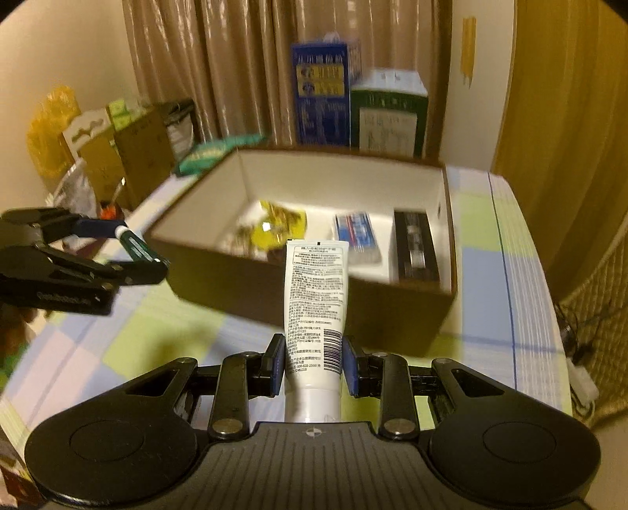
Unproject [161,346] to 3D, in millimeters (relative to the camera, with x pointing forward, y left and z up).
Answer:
(334, 194, -97)

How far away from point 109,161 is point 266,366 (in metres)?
1.289

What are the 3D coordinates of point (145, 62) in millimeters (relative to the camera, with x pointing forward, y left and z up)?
(1295, 1072, 1337)

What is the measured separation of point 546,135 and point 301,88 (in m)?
0.553

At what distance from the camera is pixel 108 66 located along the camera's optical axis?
3.914 ft

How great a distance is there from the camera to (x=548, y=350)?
282mm

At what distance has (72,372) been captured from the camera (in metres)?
0.296

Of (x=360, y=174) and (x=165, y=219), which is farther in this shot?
(x=360, y=174)

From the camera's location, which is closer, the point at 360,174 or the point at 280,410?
the point at 280,410

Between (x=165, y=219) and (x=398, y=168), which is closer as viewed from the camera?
(x=165, y=219)

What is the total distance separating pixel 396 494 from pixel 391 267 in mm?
336

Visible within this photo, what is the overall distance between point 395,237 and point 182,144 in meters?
1.486

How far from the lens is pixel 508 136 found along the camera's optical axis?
498 mm

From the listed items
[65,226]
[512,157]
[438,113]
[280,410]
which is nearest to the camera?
[65,226]

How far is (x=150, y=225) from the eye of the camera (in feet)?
1.033

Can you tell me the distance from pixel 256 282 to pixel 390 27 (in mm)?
1364

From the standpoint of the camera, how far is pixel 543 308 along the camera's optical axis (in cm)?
32.5

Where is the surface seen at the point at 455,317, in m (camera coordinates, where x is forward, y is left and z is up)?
(0.337, -0.181, -0.059)

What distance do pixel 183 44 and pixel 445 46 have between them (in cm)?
135.2

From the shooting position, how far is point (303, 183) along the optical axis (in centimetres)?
47.3

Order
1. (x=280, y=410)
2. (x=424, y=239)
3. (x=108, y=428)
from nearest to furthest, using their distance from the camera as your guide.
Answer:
(x=108, y=428), (x=280, y=410), (x=424, y=239)

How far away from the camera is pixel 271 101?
4.362ft

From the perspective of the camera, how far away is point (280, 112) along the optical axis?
4.494 ft
